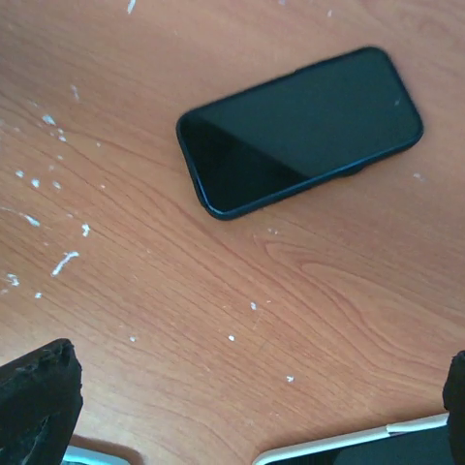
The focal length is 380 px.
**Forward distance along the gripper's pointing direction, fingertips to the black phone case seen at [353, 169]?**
The black phone case: 16.3 cm.

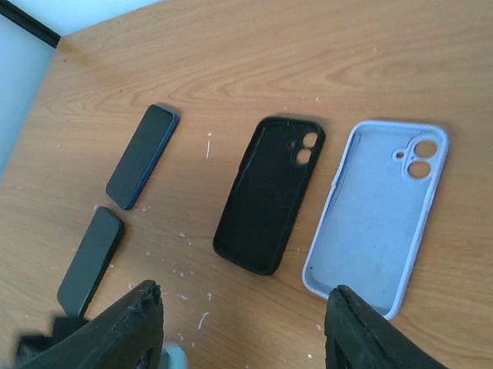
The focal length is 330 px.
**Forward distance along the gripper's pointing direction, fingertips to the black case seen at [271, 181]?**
The black case seen at [271, 181]: 21.9 cm.

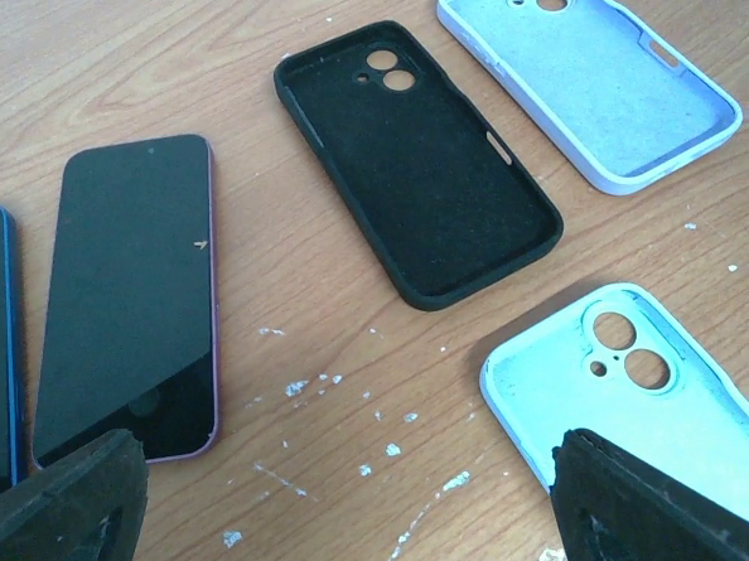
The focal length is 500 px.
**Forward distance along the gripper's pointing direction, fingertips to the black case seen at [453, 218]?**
The black case seen at [453, 218]: 13.4 cm.

